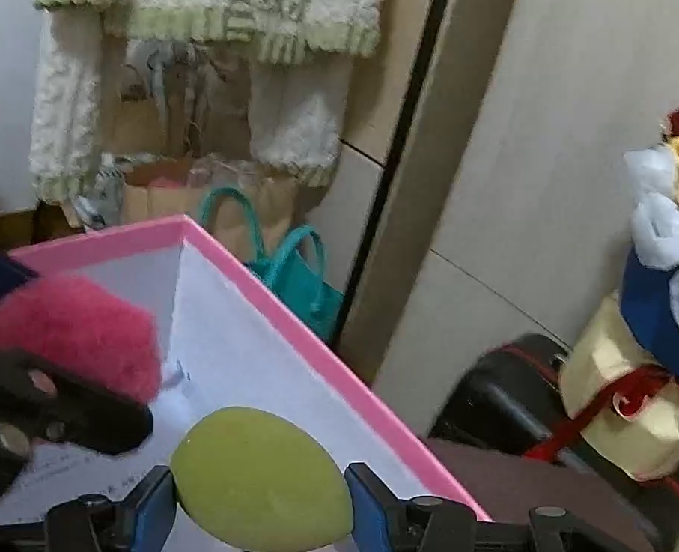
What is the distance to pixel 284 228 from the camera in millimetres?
1084

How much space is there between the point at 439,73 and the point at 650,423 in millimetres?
687

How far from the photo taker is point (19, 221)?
139.1 cm

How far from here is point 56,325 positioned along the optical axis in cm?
12.9

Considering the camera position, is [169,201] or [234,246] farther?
[234,246]

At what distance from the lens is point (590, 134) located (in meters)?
0.682

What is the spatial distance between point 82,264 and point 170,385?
96mm

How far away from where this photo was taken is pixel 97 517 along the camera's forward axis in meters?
0.088

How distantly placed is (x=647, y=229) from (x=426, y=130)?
0.639 metres

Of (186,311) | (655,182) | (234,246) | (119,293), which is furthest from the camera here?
(234,246)

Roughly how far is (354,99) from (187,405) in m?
0.888

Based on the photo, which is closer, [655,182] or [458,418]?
[655,182]

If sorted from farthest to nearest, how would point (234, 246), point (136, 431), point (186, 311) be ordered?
point (234, 246) → point (186, 311) → point (136, 431)

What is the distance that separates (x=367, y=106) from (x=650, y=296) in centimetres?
71.8

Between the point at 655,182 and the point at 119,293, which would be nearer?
the point at 119,293

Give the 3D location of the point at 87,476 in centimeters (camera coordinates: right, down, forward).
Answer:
(-12.2, 9.7, 24.0)

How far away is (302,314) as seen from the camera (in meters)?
0.928

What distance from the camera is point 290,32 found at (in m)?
0.859

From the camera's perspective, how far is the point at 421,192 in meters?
1.106

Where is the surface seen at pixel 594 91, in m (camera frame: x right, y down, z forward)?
(0.343, -0.250, 0.660)

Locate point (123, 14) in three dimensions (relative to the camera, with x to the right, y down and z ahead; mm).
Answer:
(-296, -392, 708)

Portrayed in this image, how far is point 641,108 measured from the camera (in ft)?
2.049

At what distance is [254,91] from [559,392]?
2.474 feet
